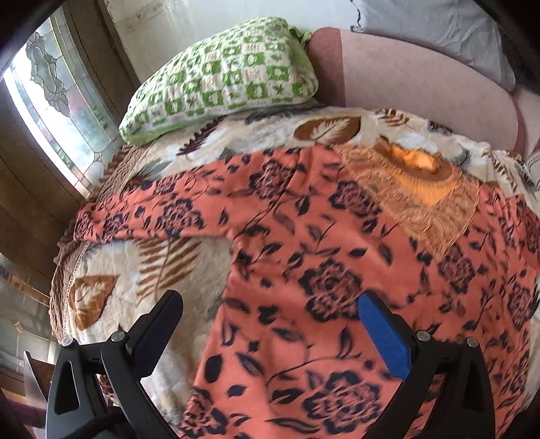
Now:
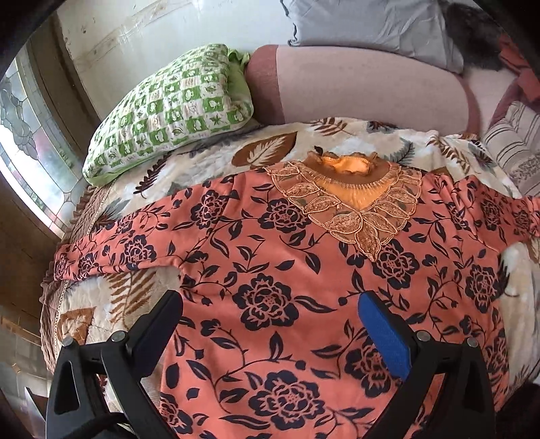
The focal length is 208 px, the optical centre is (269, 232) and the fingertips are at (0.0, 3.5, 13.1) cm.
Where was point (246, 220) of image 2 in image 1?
[314, 197]
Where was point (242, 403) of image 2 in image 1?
[294, 404]
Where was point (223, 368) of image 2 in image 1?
[281, 365]
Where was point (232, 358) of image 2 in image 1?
[293, 353]
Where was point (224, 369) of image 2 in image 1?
[282, 365]
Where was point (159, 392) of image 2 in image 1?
[191, 385]
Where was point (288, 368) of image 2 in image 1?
[354, 368]
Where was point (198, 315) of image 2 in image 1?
[254, 299]
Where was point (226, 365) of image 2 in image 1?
[284, 361]
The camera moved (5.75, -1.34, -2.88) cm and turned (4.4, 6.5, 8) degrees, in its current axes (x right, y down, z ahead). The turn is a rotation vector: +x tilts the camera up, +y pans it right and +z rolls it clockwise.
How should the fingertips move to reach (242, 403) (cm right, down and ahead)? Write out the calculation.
Match in image 1: (294, 404)
Lens distortion: too large to triangulate
Depth by eye: about 15.7 cm
Right of the camera: about -2.8 cm
Down from the camera: about 17.5 cm
Offset = (right, down, depth) - fingertips = (-2.8, 17.5, 15.7) - (0.0, 3.5, 13.1) = (-2.8, 14.0, 2.6) cm
Would the fingertips close on that exact spot? no
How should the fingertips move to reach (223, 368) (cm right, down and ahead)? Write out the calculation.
Match in image 1: (281, 365)
Lens distortion: too large to triangulate
Depth by eye: about 18.0 cm
Right of the camera: about -4.8 cm
Down from the camera: about 14.4 cm
Offset = (right, down, depth) - fingertips = (-4.8, 14.4, 18.0) - (0.0, 3.5, 13.1) = (-4.8, 10.9, 4.9) cm
Would the fingertips close on that exact spot? no
